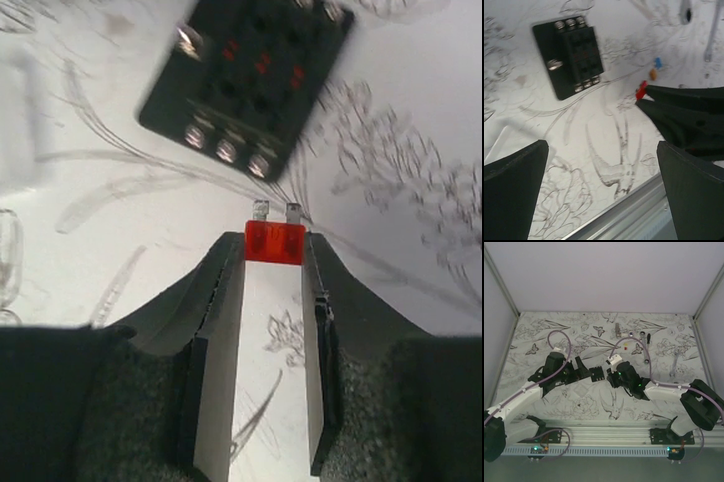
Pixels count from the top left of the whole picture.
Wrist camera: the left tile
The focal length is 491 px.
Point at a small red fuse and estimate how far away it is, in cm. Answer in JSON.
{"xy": [275, 242], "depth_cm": 14.9}
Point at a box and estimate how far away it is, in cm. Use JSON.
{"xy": [247, 69], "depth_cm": 19.9}
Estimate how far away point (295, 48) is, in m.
0.198
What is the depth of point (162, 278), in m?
0.211
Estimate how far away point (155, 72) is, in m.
0.223
